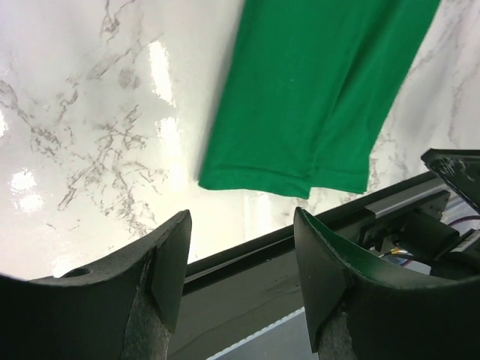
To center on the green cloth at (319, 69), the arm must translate right.
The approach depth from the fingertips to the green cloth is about 14.2 cm.
